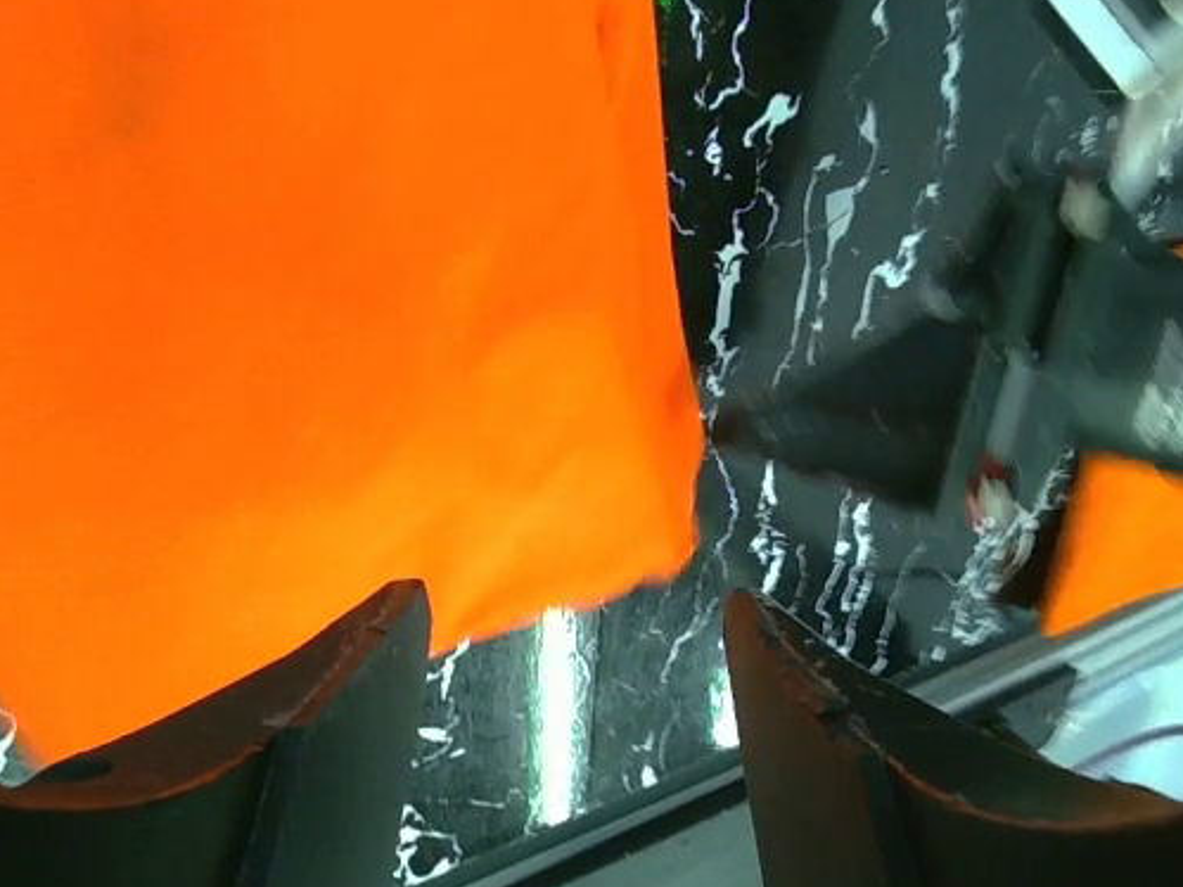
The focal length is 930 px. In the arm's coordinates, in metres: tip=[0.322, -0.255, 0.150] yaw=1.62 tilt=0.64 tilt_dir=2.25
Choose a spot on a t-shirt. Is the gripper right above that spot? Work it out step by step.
T-shirt: at (254, 243)
Spot straight below the gripper: (327, 352)
Error right in the image ≈ -0.016 m
Error up in the image ≈ 0.031 m
Image right, in the arm's axes = (cos(yaw), sin(yaw)) = (cos(1.62), sin(1.62)) = (-0.049, 0.999)
Image up, in the arm's axes = (-sin(yaw), cos(yaw)) = (-0.999, -0.049)
Move = error right * image right + error up * image up = -0.016 * (-0.049, 0.999) + 0.031 * (-0.999, -0.049) = (-0.030, -0.018) m
New position = tip + move = (0.322, -0.255) + (-0.030, -0.018) = (0.292, -0.273) m
Length of the move = sqrt((-0.030)^2 + (-0.018)^2) = 0.035 m
Lined up (within 0.02 m)? 0.035 >= 0.02, so no
